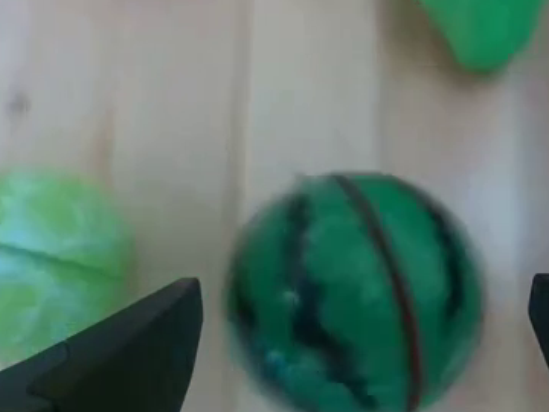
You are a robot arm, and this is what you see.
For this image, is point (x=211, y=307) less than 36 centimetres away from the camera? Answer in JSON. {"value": true}
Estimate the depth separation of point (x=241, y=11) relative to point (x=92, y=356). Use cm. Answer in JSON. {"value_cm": 9.7}
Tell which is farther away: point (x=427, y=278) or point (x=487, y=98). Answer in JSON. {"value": "point (x=487, y=98)"}
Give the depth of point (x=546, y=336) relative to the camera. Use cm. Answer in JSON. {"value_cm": 9.5}
